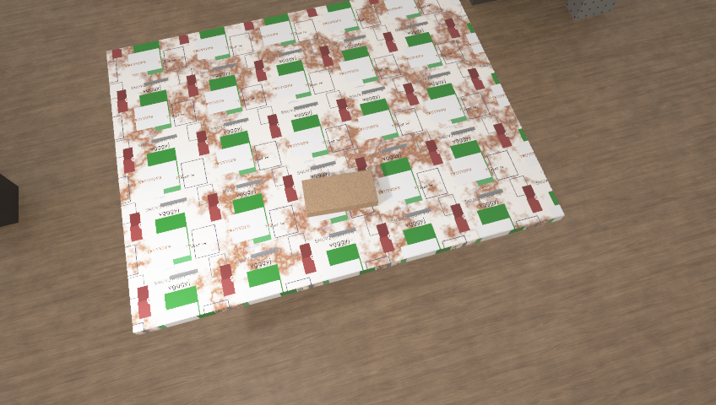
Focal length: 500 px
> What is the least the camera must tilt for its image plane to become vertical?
66°.
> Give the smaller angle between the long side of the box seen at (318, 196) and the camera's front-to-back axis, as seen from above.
80°.
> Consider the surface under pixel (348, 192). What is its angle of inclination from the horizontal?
0°.
